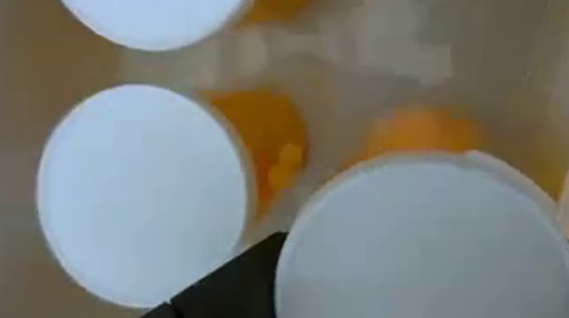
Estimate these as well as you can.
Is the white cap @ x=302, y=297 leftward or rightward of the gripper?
left
